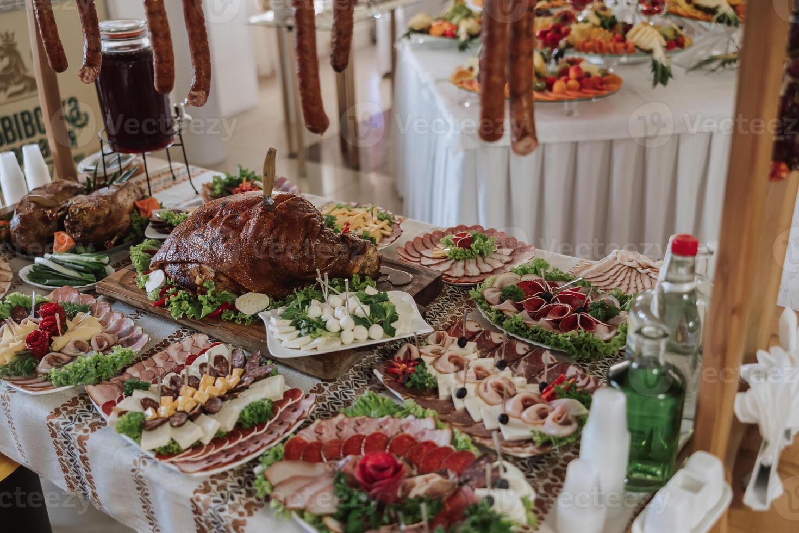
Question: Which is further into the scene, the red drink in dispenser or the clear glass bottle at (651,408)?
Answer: the red drink in dispenser

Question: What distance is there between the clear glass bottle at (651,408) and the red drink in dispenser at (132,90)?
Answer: 4.4 feet

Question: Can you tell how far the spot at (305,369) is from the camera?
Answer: 5.8 feet

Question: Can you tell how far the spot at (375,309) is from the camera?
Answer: 5.9 feet

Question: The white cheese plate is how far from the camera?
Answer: 5.7 feet

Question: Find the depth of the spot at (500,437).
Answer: 5.2 feet

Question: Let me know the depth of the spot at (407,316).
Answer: 5.9 feet

